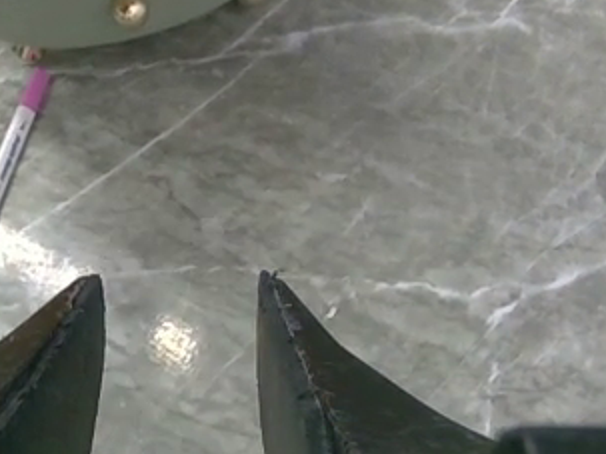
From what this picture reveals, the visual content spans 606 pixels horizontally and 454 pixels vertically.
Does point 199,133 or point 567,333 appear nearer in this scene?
point 567,333

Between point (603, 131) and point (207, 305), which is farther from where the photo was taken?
point (603, 131)

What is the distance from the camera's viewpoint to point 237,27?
1.719ft

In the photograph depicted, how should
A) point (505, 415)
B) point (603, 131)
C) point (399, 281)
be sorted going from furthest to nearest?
point (603, 131)
point (399, 281)
point (505, 415)

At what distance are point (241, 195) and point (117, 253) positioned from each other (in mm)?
83

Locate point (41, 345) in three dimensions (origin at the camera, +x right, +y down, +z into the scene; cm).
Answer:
(-3.5, 1.6, 10.3)

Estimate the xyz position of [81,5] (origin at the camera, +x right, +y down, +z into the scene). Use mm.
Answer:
(-132, -132, 451)

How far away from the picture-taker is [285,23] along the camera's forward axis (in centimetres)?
52.4

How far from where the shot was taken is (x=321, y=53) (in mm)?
515

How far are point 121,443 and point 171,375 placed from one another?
4.5cm

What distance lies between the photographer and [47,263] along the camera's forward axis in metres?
0.460

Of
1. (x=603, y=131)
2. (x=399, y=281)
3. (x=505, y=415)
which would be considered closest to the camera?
(x=505, y=415)

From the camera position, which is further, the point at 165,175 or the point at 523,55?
the point at 523,55

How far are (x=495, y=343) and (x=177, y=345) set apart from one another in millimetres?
174

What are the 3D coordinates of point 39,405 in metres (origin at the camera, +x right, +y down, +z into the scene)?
(-0.032, 0.022, 0.093)

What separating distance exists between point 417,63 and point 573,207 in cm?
13.0

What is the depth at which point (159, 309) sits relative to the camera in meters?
0.450

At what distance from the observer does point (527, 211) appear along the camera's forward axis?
1.550 ft

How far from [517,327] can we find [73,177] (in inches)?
10.85

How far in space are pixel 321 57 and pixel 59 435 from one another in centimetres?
43.3

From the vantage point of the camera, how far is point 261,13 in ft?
1.733

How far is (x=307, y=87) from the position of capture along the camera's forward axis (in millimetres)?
505

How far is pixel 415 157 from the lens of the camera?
48.6 cm
